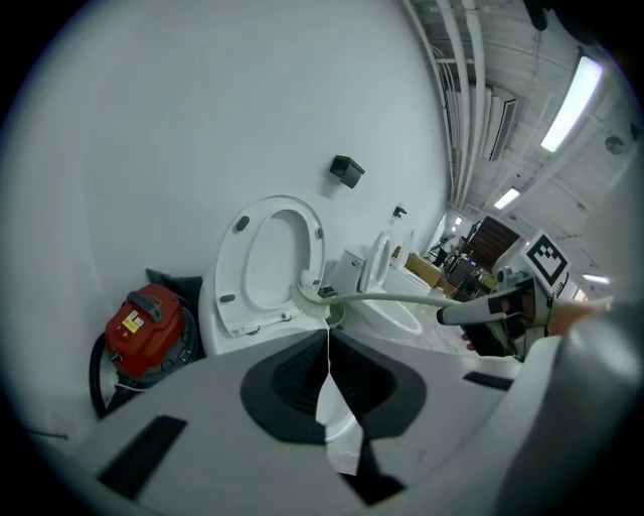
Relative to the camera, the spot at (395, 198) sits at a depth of 150.3 centimetres.
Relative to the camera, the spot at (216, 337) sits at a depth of 31.7 centimetres.
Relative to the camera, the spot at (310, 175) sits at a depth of 73.5 centimetres.
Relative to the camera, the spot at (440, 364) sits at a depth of 5.4 centimetres.
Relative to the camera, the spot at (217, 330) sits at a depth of 33.4 centimetres.
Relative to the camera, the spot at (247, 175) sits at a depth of 53.8 centimetres.
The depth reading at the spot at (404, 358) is 6.4 centimetres.
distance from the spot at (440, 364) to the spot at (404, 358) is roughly 1.8 centimetres
